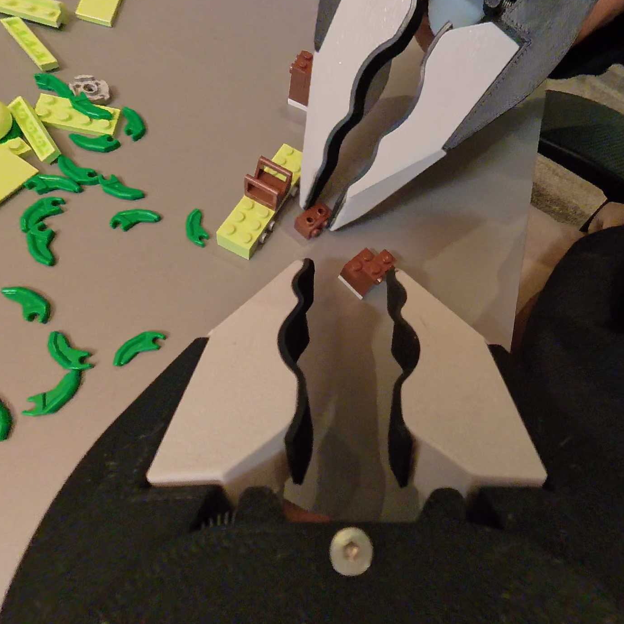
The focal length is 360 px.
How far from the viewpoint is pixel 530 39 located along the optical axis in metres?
0.11

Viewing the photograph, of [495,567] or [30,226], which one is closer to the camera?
[495,567]

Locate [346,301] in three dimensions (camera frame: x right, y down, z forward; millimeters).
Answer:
(18, -5, 174)

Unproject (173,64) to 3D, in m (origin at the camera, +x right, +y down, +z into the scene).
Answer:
(-0.074, -0.136, 0.208)

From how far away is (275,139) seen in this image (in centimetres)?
20.2

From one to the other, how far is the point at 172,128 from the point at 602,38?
23.7 centimetres

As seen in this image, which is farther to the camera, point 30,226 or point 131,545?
point 30,226

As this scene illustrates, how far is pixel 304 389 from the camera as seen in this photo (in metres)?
0.08

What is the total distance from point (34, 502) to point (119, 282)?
8.0 cm

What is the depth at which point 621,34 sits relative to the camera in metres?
0.17

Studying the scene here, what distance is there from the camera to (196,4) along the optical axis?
227 mm

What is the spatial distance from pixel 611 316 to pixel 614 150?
0.758ft

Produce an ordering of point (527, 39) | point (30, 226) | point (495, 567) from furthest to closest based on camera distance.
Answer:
point (30, 226)
point (527, 39)
point (495, 567)

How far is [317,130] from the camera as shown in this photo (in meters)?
0.15

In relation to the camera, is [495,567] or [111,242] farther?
[111,242]

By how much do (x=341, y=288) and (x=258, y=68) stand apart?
0.481ft

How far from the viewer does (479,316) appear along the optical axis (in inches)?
7.21

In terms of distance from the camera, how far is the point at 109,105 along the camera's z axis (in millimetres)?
191

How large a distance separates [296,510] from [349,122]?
0.15m

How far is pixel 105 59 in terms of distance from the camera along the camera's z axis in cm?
20.0

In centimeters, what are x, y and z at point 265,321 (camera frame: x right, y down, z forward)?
(-1.2, 0.3, 10.3)

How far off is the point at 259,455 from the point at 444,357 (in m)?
0.05

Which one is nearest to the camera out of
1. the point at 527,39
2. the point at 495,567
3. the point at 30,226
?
the point at 495,567
